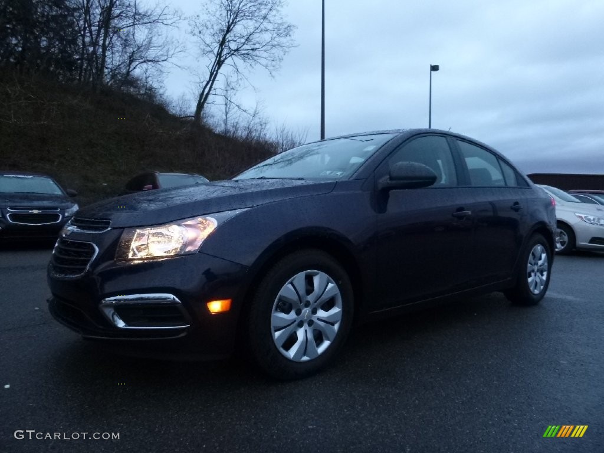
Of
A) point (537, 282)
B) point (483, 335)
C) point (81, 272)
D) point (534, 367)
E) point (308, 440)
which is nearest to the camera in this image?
point (308, 440)

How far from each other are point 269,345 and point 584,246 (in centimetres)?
879

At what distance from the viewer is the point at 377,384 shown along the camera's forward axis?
2.97 meters

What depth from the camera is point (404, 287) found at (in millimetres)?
3496

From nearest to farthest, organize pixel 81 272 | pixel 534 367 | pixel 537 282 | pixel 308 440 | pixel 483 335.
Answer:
pixel 308 440 → pixel 81 272 → pixel 534 367 → pixel 483 335 → pixel 537 282

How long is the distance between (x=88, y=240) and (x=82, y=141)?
19.5 metres

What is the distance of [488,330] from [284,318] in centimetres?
205

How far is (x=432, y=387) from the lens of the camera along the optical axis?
295 centimetres

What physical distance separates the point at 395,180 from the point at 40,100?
2048 centimetres

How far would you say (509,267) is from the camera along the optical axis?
4.49 metres

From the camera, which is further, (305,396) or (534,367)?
(534,367)

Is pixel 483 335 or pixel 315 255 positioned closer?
pixel 315 255

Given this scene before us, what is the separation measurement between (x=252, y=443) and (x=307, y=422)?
12.6 inches

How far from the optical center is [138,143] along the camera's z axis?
2262 cm

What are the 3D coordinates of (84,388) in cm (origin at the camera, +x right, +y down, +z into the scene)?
(-116, 86, 281)

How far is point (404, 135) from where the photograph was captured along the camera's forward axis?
3.89m

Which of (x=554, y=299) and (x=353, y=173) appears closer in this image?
(x=353, y=173)

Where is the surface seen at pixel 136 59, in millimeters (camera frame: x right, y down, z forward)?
(-7589, -7670, 24234)

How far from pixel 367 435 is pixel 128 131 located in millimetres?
22299

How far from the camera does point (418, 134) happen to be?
4.00 m

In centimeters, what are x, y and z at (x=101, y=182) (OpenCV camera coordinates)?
(-725, -159, 1906)

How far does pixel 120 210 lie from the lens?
288cm

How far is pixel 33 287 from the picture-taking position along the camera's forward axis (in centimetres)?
553
